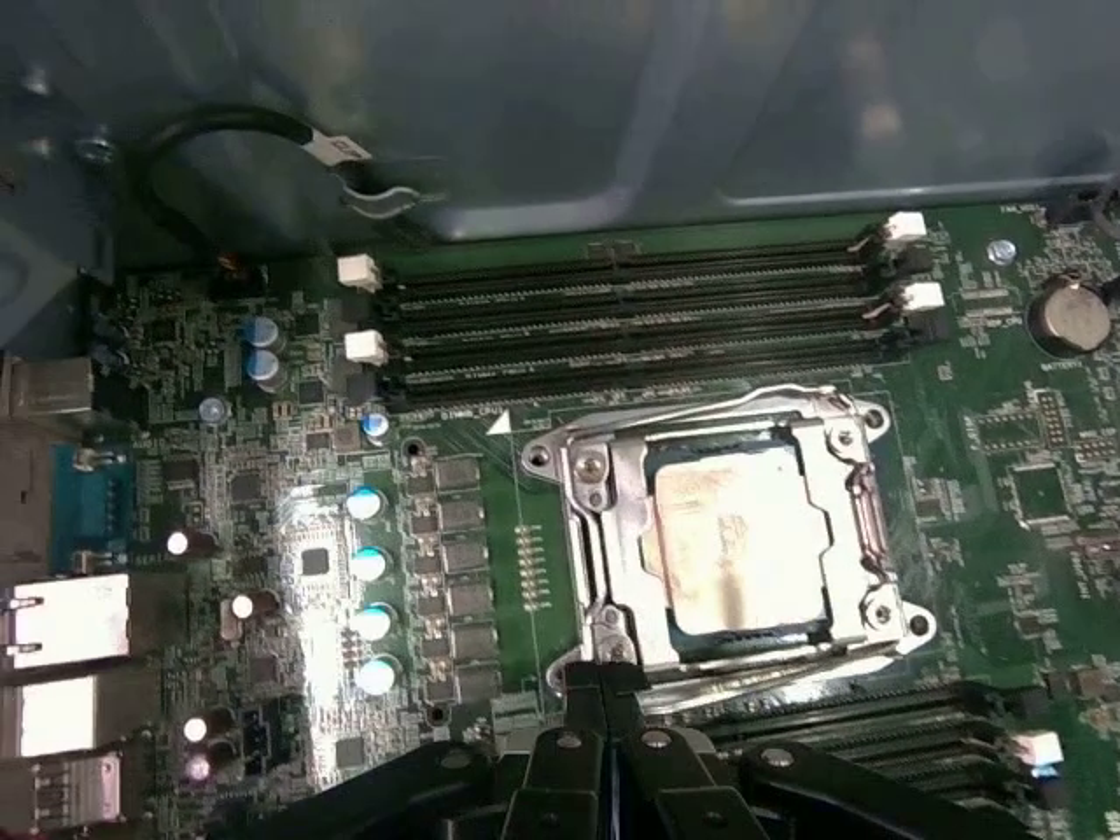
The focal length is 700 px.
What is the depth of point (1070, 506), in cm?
19.3
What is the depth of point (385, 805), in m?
0.095
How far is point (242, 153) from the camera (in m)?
0.144
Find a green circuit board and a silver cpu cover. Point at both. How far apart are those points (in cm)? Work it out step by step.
Green circuit board: at (998, 462), depth: about 19.4 cm
Silver cpu cover: at (725, 520), depth: about 17.6 cm
Difference in the image plane: about 8.3 cm
Depth difference = 19.4 - 17.6 = 1.8 cm
Distance = sqrt(difference in the image plane^2 + depth difference^2) = sqrt(8.3^2 + 1.8^2) = 8.5 cm
